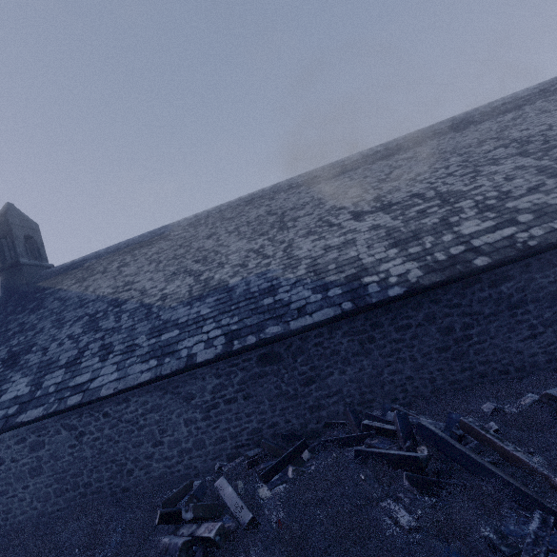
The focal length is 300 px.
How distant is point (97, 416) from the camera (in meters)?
7.75

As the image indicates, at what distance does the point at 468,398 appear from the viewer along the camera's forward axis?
651 cm

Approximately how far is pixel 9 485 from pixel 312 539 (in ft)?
28.3

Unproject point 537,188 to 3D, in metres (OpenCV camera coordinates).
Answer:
(7.06, -2.46, 8.46)

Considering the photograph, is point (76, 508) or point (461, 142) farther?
point (461, 142)

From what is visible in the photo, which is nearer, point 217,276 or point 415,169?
point 217,276

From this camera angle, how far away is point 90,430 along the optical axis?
774 centimetres

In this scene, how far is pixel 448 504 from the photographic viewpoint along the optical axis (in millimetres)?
3875

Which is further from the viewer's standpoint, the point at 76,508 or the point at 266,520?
the point at 76,508

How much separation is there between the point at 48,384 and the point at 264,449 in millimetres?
6507

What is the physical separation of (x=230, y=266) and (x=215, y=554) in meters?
7.31

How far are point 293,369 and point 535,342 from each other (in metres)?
5.47

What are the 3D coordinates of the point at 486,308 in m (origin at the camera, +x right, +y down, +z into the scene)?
(4.75, 0.68, 7.05)

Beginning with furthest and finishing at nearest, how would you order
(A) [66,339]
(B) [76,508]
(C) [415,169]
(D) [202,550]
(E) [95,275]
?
1. (E) [95,275]
2. (C) [415,169]
3. (A) [66,339]
4. (B) [76,508]
5. (D) [202,550]

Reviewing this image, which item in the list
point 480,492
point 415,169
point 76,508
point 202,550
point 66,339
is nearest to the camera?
point 480,492

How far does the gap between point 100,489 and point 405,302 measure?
893 centimetres

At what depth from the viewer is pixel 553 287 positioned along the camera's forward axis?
6953mm

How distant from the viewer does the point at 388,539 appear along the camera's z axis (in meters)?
3.78

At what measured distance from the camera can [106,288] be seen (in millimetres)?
11777

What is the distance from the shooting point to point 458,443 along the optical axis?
484cm

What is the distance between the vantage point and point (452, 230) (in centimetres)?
814

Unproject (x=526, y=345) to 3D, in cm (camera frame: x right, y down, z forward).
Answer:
(555, 150, 692)

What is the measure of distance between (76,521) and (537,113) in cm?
1957
